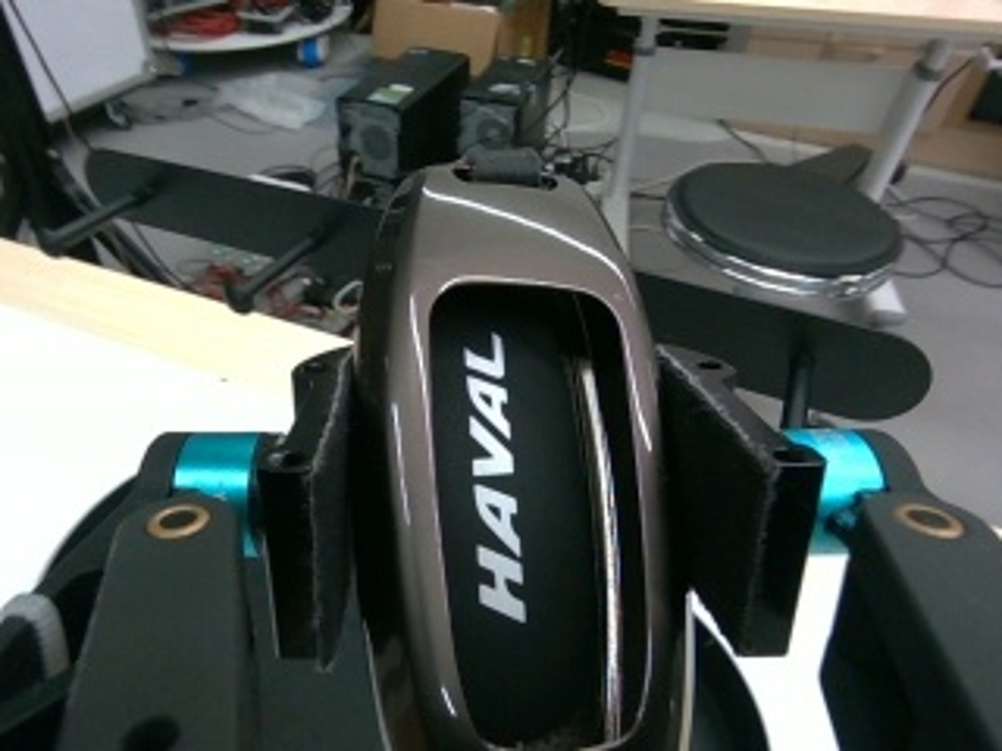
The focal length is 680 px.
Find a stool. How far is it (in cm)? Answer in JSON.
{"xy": [784, 226], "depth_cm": 92.5}
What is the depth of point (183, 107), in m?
2.359
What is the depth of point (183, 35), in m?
2.574
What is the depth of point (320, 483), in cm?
7.5
